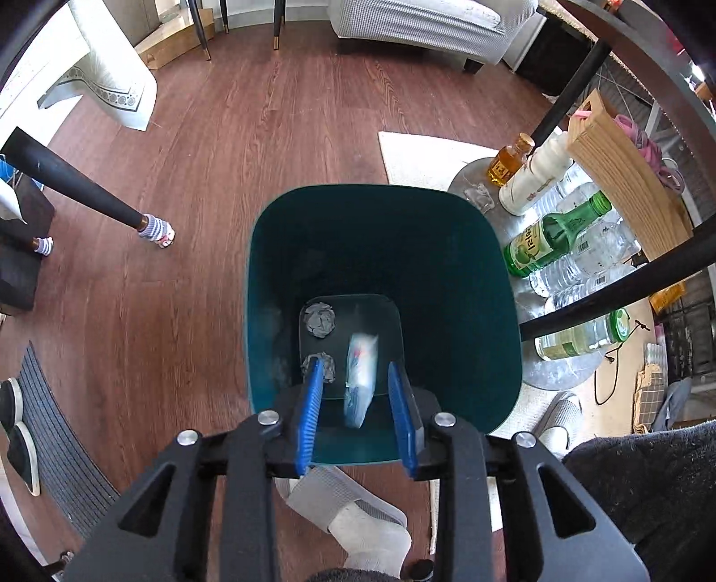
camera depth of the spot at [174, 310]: 445 millimetres
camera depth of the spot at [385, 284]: 453 millimetres
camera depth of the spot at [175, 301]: 449 millimetres
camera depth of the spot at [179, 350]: 427 millimetres
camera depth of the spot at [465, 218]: 249 millimetres
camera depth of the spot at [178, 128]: 566 millimetres
